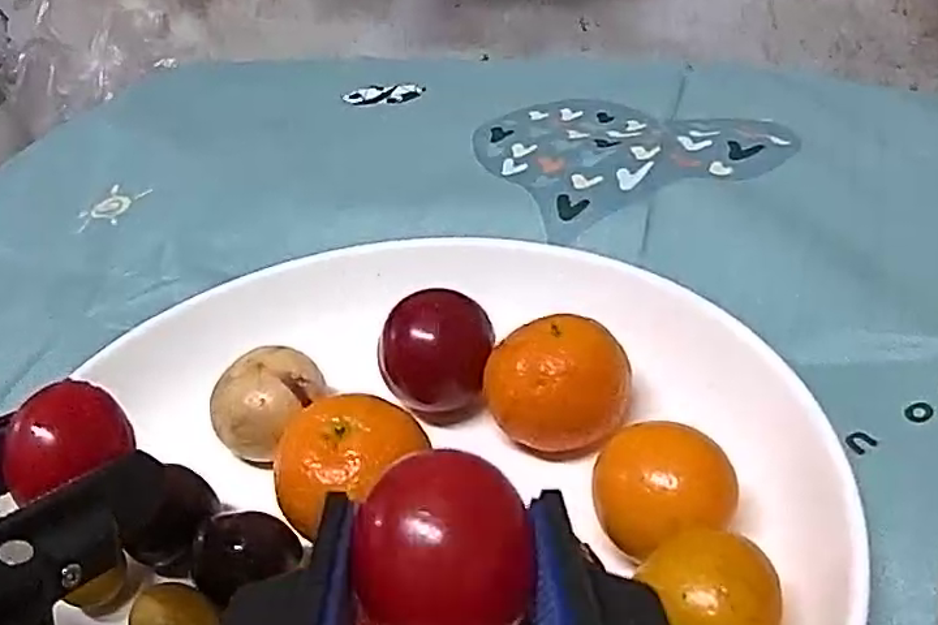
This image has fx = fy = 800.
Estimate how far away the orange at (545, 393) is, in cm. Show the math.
Actual size ≈ 4.2 cm
Opposite edges: (499, 425), (619, 345)
Size in pixels = √((619 - 499)² + (425 - 345)²) = 144 px
Distance = focal length × actual size / size in pixels = 800 × 4.2 / 144 = 23.3 cm
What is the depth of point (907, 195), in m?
0.318
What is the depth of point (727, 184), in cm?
34.4
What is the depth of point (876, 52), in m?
0.803
